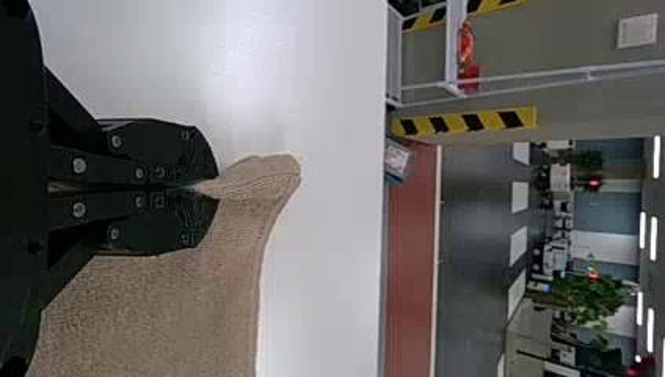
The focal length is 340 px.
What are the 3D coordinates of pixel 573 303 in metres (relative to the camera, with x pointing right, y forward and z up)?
(5.125, 7.163, -2.490)

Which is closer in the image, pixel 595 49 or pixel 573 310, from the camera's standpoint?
pixel 595 49

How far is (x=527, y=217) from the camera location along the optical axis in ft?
24.546

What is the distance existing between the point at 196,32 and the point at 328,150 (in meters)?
0.149

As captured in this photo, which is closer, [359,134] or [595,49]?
[359,134]

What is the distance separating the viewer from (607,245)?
11650 millimetres

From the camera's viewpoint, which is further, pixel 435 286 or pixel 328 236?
pixel 435 286

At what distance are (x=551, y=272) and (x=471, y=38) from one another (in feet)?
27.032

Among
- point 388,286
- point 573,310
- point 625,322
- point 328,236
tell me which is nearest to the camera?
point 328,236

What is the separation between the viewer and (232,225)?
0.233 m

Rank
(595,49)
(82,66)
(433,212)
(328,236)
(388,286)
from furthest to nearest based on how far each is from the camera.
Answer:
(433,212), (388,286), (595,49), (328,236), (82,66)

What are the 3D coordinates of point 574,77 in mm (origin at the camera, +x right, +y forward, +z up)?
(1106, 1535, 499)

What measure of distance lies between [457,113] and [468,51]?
1.159 ft

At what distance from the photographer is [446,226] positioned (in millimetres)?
3195

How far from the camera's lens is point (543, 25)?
1641 mm

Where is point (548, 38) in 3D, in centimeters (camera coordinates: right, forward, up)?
(104.5, 163.1, 72.0)

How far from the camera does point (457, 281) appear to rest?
349.0 centimetres

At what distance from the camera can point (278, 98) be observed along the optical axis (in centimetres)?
26.9

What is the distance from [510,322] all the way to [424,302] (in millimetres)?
4134

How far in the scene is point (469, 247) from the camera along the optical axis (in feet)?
12.497

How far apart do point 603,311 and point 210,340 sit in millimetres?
9365

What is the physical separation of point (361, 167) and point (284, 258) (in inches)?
5.38

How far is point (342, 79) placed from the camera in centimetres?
33.4
